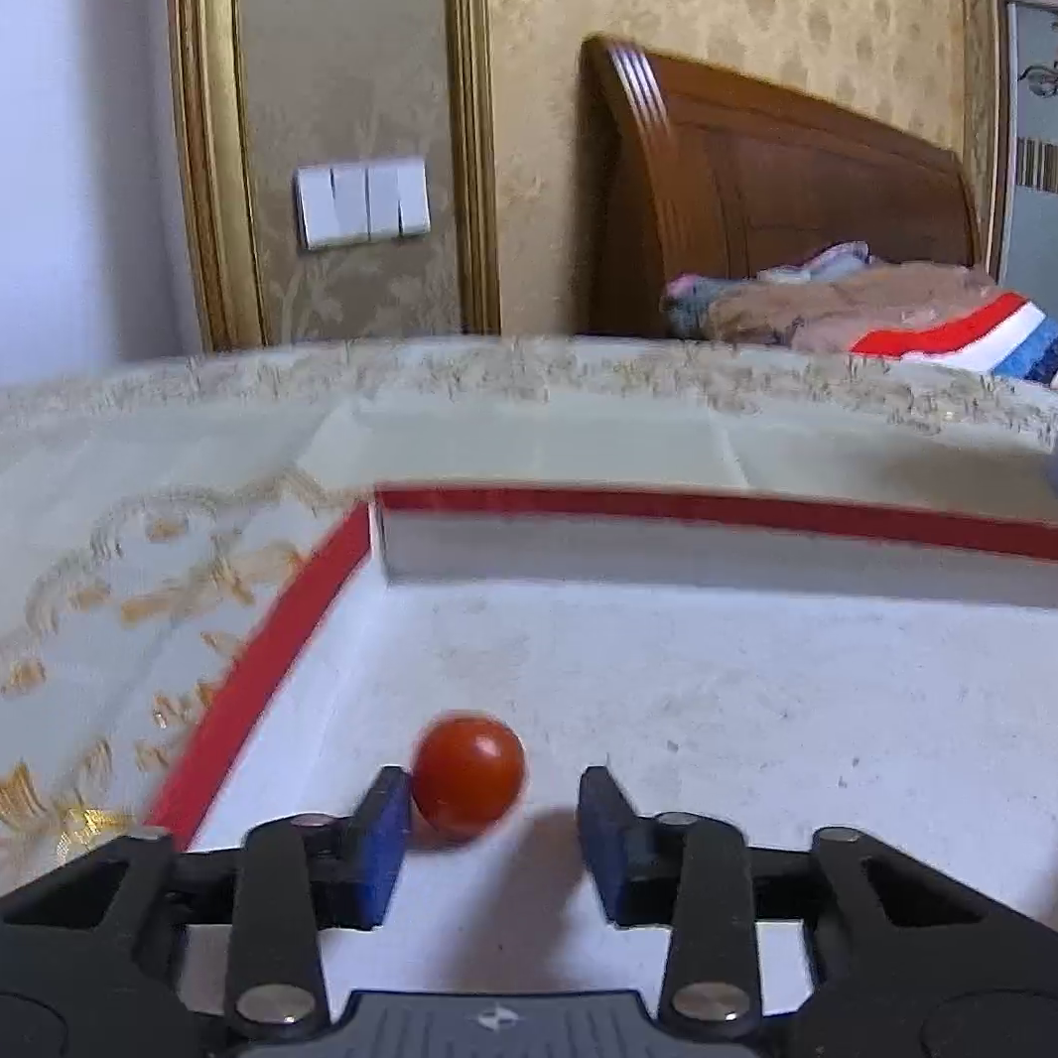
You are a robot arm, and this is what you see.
Query: From the viewpoint of someone looking back toward the camera, is the wooden headboard near (736, 172) on their right or left?
Result: Left.
Query: If the left half of the photo were blacked out, could you still see the part of the wooden headboard near (736, 172)?
Result: Yes.
